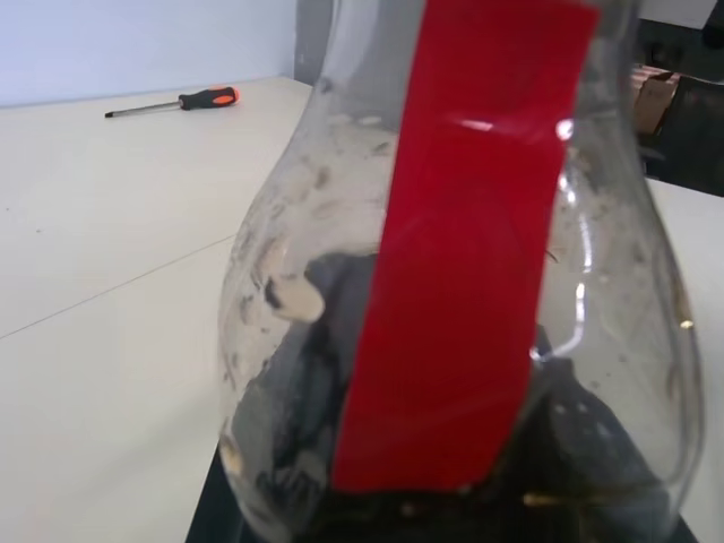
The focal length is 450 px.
Tell me the distance from the viewpoint to the spot at pixel <509, 165>. In centimetres, please. Digits only.
=> 6.7
Tell me the distance from the viewpoint to the spot at pixel <428, 215>. In centimetres, please. Digits only.
=> 6.8
Tell me the distance from the viewpoint to the bottle seen at <463, 294>. In centimetres, please. Digits only.
=> 6.5
Tell me the distance from the viewpoint to the spot at pixel <427, 181>. In centimetres, please. Digits only.
=> 6.9
Tell me the distance from the viewpoint to the spot at pixel <485, 190>. In centimetres, please. Digits only.
=> 6.7
Tell me the distance from the viewpoint to the spot at pixel <484, 186>. In centimetres, please. Digits only.
=> 6.7
